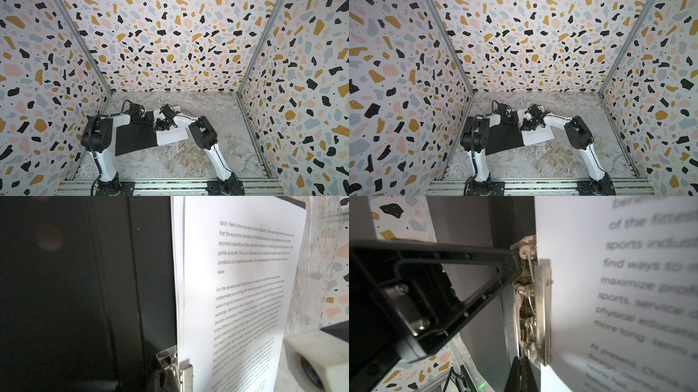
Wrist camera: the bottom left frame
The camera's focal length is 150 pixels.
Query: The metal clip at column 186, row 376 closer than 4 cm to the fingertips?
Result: Yes
